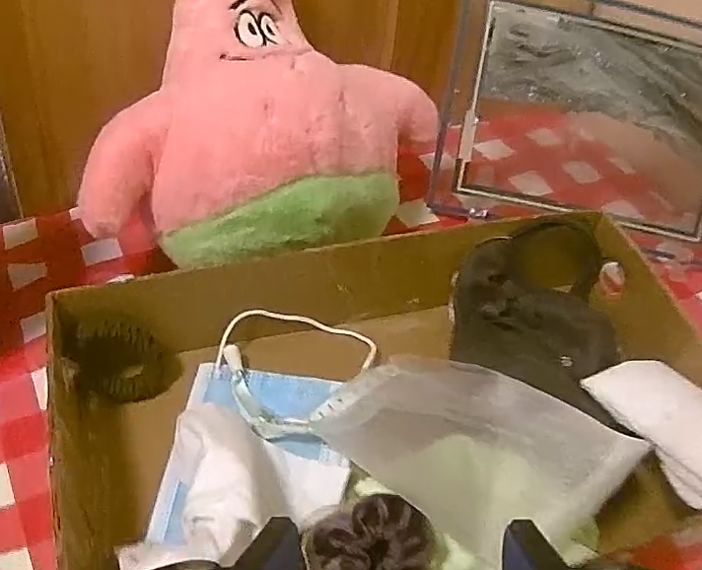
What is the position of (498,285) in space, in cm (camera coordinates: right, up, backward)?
(9.0, 0.0, -44.5)

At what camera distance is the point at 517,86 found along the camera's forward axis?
1.620 feet

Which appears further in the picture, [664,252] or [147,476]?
[664,252]

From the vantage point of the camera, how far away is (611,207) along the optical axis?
0.518 meters

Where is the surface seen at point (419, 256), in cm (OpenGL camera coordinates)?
(4.1, 1.7, -43.8)

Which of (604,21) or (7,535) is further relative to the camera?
(604,21)

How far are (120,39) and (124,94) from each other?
4.3cm

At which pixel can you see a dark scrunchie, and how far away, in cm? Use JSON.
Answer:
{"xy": [371, 556], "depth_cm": 30.7}

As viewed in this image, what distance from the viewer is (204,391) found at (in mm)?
406

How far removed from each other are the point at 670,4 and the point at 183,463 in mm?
511

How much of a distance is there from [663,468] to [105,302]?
312 millimetres

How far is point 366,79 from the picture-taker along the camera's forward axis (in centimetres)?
46.8

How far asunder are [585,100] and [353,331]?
0.758 feet

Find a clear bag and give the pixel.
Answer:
(484, 452)

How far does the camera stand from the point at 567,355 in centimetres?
42.5

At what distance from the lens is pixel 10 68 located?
459mm

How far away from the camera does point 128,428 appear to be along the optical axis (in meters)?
0.387

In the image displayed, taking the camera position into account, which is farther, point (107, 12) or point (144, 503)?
point (107, 12)

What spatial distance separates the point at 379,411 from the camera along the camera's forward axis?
35.9 cm

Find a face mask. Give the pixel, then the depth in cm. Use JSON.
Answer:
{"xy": [267, 412], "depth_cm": 38.6}
